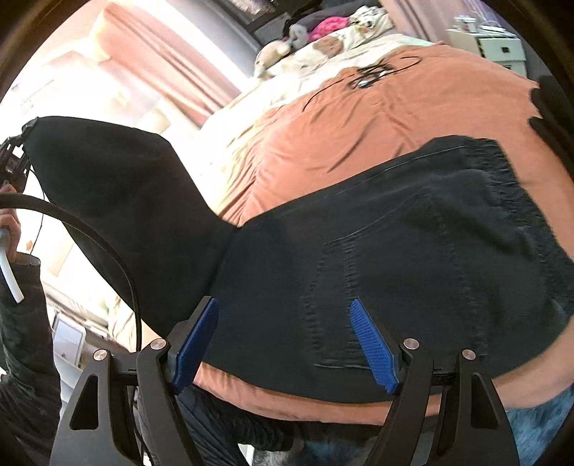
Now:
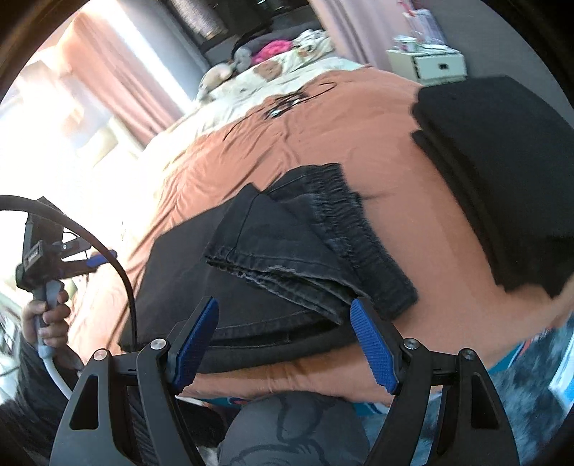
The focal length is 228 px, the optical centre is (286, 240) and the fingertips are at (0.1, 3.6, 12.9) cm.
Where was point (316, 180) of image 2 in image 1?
[478, 154]
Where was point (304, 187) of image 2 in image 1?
[464, 160]
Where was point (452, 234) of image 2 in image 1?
out of view
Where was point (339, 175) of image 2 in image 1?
[501, 153]
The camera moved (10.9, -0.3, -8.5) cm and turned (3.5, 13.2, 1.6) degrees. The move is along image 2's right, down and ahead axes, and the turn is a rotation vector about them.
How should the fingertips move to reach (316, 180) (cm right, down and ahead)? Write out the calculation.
In image 1: (478, 154)
Lens distortion: too large to triangulate
Depth by eye ≈ 30.1 cm
Right of the camera ≈ 4.1 cm
Down from the camera ≈ -8.3 cm
Offset = (right, down, depth) − fingertips = (4.1, -8.3, 30.1) − (0.1, 3.6, 12.9) = (4.0, -11.9, 17.2) cm
Between the fingers? no
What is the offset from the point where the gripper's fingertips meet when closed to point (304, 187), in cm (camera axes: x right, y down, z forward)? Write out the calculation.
In image 1: (464, 160)
Lens distortion: too large to triangulate
Depth by eye ≈ 30.5 cm
Right of the camera ≈ 2.5 cm
Down from the camera ≈ -7.3 cm
Offset = (right, down, depth) − fingertips = (2.5, -7.3, 30.5) − (0.1, 3.6, 12.9) = (2.4, -10.9, 17.6) cm
Between the fingers? no
